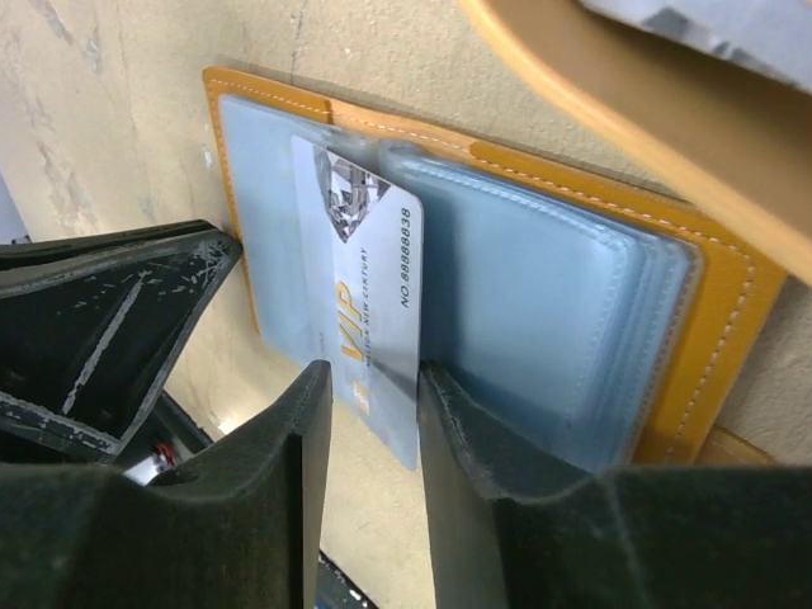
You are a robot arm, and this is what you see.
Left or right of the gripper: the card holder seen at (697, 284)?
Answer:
For alignment with the card holder seen at (697, 284), the direction of travel is right.
